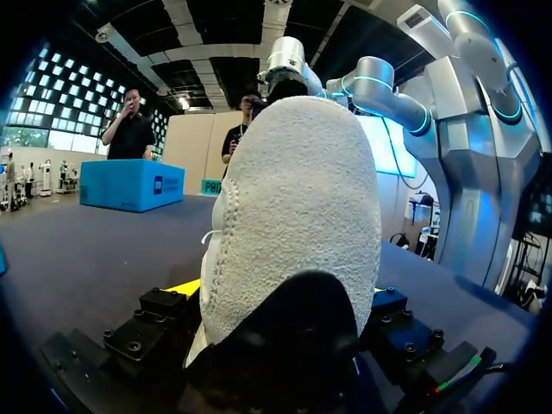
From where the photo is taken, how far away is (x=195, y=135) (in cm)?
234.5

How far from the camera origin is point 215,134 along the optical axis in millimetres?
2342

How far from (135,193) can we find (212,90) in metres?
6.003

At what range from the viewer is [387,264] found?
24.9cm

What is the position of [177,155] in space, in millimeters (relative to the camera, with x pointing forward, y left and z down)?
(2365, 1456, -830)

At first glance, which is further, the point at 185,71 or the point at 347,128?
the point at 185,71

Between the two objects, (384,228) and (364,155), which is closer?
(364,155)

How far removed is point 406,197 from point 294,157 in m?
3.138

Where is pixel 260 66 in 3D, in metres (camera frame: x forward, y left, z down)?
(3.918, 0.407, -4.038)

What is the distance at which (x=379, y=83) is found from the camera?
14.06 inches

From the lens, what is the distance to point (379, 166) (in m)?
1.718

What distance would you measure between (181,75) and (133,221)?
5994mm

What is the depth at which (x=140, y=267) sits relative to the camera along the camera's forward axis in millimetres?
151

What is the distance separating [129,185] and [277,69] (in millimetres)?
475

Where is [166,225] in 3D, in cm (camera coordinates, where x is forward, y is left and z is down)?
(32.5, 21.9, 2.9)

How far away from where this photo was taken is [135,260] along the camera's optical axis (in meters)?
0.161

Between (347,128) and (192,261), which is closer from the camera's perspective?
(347,128)

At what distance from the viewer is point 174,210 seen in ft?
1.624

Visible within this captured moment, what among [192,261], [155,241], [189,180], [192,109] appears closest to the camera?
[192,261]

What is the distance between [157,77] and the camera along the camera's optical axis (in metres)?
3.642

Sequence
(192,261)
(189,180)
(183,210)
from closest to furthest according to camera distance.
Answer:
(192,261) → (183,210) → (189,180)

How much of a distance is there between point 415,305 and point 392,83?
0.579 meters

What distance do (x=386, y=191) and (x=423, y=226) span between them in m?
0.847
